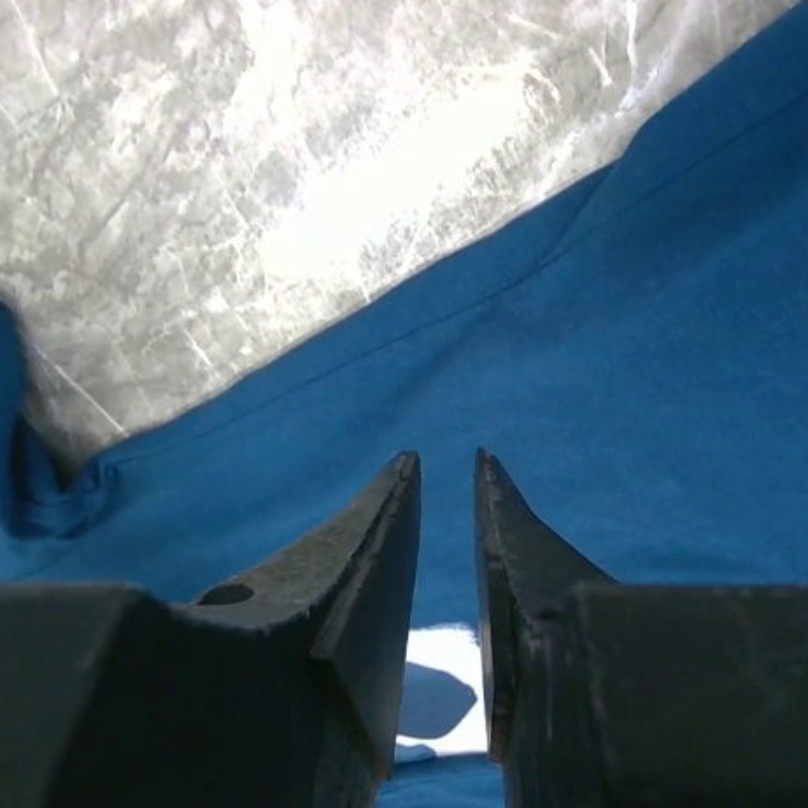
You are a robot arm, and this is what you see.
What distance lies between the blue cloth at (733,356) and the tips of the gripper (millimetres)?
97

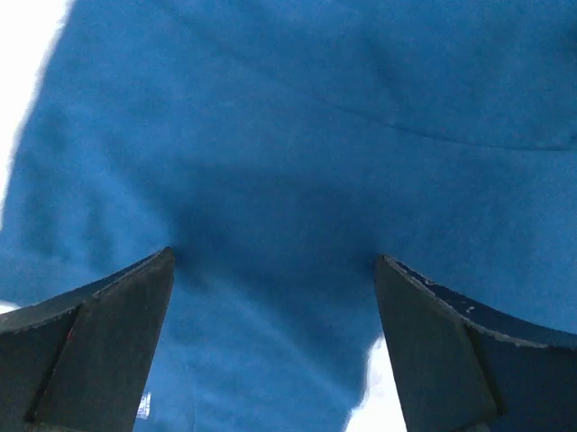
What distance lies between the blue t-shirt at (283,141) and the tips of the gripper (millimetres)?
50

